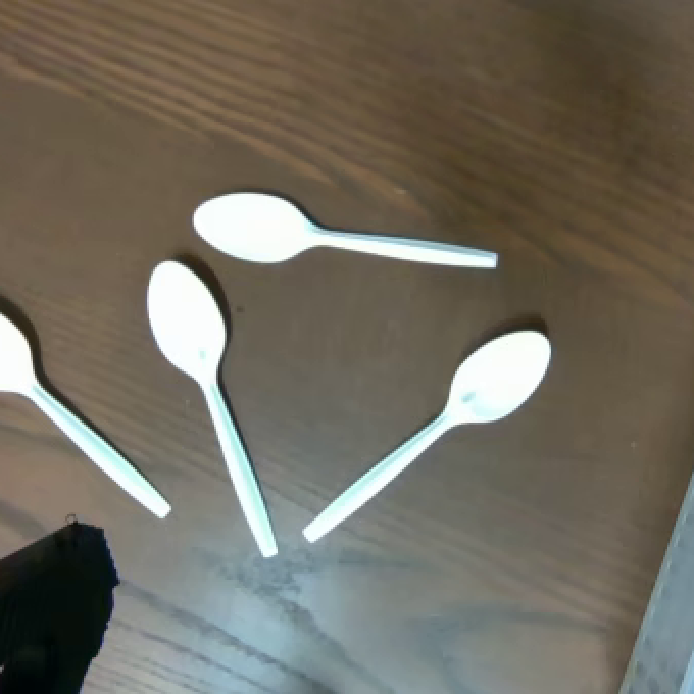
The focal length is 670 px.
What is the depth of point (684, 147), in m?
0.386
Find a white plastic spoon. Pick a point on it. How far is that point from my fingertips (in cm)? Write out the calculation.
Where the fingertips would meet: at (408, 561), depth: about 9.5 cm
White plastic spoon: at (186, 315), depth: about 36.4 cm
Ahead = object depth - fingertip depth = 36.4 - 9.5 = 26.9 cm
Right of the fingertips: about -12.4 cm
Down from the fingertips: about -4.0 cm
Straight-line distance = sqrt(ahead^2 + right^2 + down^2) = sqrt(26.9^2 + (-12.4)^2 + (-4.0)^2) = 29.9 cm
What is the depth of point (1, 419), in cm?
36.5
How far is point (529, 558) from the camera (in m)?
0.361
